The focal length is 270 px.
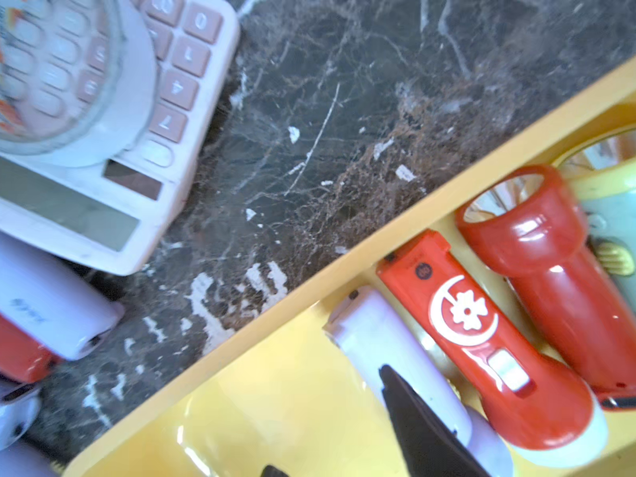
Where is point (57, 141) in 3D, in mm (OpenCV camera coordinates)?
(-114, -39, 108)

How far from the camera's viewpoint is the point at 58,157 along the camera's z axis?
119 millimetres

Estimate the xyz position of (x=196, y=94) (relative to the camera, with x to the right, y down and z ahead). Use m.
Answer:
(-0.062, -0.067, 0.130)

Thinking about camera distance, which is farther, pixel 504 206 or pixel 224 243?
pixel 224 243

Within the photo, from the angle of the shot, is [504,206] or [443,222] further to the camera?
[443,222]

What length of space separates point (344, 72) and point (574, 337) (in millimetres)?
172

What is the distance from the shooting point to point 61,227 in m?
0.13

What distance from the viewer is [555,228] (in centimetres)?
11.9

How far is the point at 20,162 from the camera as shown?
12.4 centimetres

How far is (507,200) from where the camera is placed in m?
0.13

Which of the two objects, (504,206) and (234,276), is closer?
(504,206)

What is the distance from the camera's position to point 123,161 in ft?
0.42

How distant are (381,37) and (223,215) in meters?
0.13

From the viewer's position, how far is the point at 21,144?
0.351 feet

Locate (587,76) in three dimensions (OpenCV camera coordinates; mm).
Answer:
(147, -83, 157)

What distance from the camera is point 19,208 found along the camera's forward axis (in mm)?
123

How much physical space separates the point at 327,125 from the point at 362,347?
11.4cm

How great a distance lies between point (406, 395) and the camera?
80 millimetres

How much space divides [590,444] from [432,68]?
18.8cm

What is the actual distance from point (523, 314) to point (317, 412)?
0.14 metres

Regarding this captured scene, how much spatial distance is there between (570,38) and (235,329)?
24.7 centimetres
